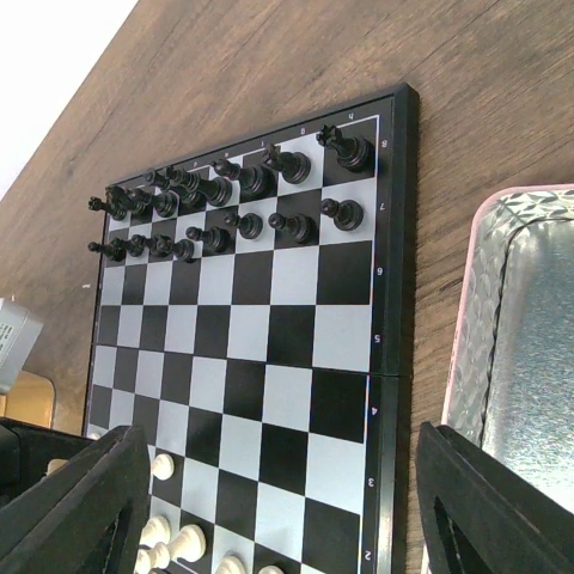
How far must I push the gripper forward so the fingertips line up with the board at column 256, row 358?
Around 0.151 metres
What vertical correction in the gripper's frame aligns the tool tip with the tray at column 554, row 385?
0.039 metres down
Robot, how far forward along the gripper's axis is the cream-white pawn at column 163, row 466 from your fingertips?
Around 0.150 metres
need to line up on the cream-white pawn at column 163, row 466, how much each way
0.075 metres to the left; 0.161 metres down
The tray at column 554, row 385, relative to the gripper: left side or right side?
Right
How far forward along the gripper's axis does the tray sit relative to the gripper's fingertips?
Around 0.076 metres
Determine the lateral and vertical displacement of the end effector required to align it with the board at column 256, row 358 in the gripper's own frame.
0.013 metres to the left; 0.077 metres down
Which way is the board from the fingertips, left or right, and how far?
0.013 metres to the left
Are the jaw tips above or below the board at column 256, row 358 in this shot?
Below
